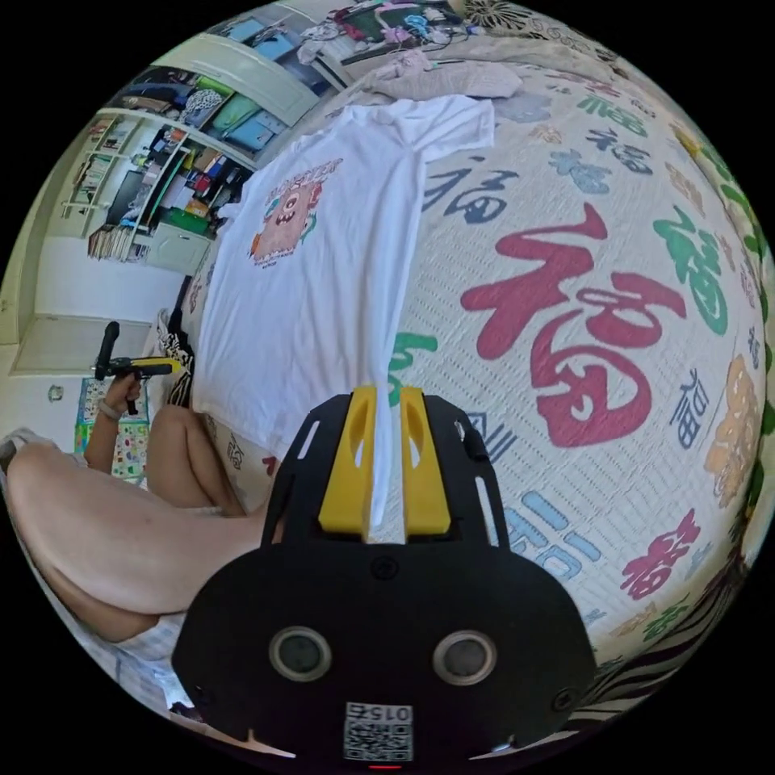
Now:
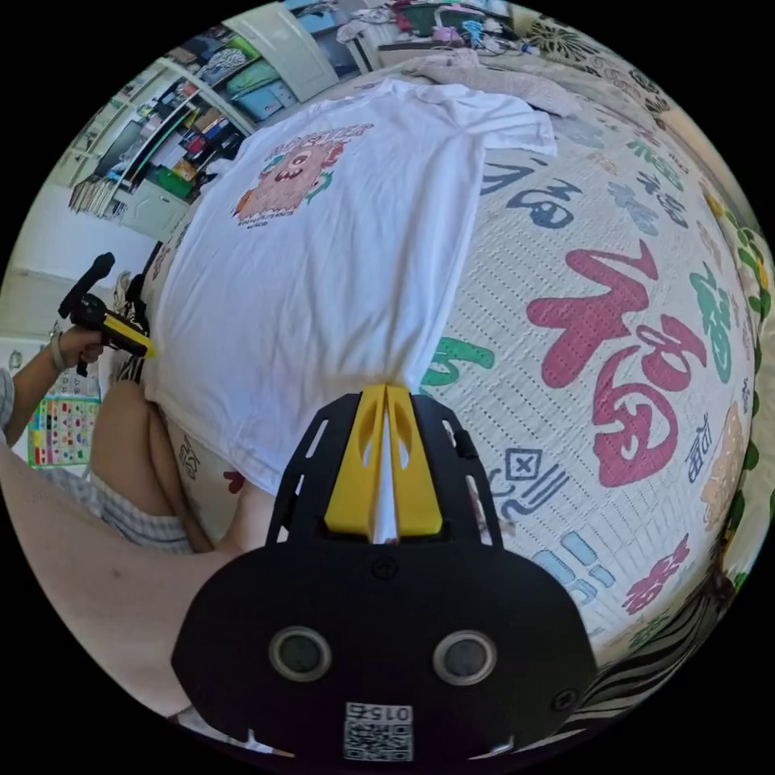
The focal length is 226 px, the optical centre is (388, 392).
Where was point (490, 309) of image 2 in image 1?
[431, 305]
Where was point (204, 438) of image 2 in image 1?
[247, 434]
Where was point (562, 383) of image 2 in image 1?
[497, 355]
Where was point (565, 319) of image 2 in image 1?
[496, 300]
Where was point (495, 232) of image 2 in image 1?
[434, 240]
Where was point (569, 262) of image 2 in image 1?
[499, 249]
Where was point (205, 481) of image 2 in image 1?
[248, 469]
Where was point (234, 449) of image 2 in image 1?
[270, 437]
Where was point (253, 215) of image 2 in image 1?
[265, 257]
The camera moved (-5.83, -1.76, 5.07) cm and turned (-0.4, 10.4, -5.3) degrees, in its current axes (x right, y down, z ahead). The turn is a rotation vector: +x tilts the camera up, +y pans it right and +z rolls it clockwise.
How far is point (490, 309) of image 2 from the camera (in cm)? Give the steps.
Same point in image 1: (431, 305)
Lens distortion: too large to triangulate
Depth ≈ 13.6 cm
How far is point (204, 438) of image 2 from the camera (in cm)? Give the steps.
Same point in image 1: (247, 434)
Lens distortion: too large to triangulate
Depth ≈ 23.3 cm
